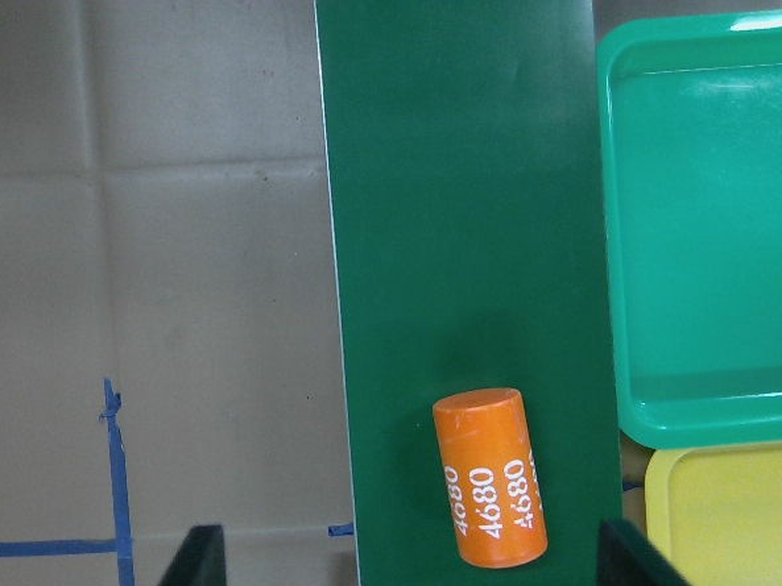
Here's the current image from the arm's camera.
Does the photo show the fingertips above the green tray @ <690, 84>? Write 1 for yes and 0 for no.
0

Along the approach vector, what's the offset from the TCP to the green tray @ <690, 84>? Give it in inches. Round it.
about 10 inches

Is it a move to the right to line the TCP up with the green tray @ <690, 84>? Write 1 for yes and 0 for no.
1

